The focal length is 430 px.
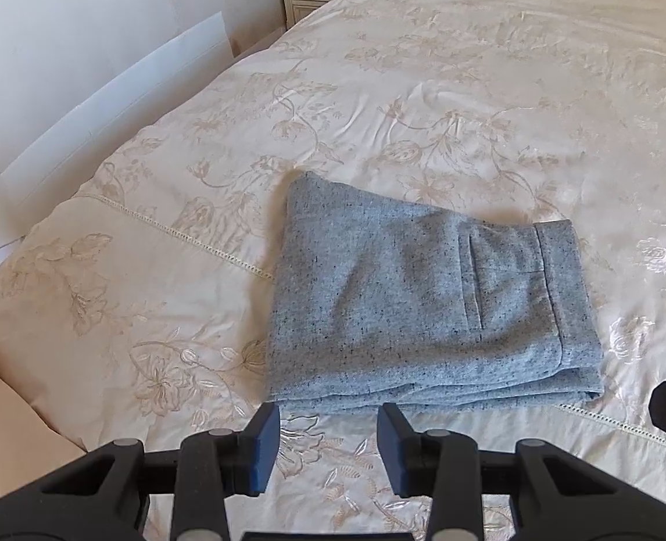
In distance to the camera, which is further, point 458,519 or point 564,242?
point 564,242

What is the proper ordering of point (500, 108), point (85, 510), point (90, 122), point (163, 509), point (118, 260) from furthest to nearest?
point (90, 122), point (500, 108), point (118, 260), point (163, 509), point (85, 510)

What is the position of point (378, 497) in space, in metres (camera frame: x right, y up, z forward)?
(0.035, -0.171, 0.295)

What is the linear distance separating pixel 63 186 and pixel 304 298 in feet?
3.763

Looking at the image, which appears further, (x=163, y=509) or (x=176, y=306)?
(x=176, y=306)

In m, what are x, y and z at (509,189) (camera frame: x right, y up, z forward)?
(0.210, 0.100, 0.481)

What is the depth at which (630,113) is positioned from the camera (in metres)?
0.607

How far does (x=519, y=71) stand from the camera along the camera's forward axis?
26.53 inches

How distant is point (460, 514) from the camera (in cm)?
6.3

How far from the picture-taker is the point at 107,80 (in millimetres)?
1155

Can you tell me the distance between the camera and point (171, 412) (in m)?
0.341

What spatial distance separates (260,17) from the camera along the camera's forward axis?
1673 mm

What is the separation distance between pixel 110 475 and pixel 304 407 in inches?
10.56

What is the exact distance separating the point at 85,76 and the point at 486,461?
1424mm

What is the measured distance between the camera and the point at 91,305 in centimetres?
41.3

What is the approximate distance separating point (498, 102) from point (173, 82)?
1218 mm

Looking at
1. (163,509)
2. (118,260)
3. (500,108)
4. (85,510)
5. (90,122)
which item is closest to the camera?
(85,510)

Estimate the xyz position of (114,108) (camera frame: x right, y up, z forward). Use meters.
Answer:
(-0.701, 0.543, 1.209)

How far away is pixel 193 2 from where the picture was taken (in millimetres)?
1329

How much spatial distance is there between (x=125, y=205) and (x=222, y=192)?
5.23 inches

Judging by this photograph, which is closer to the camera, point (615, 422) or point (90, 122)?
point (615, 422)

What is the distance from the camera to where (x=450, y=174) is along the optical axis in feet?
1.637

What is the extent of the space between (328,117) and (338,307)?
12.80 inches
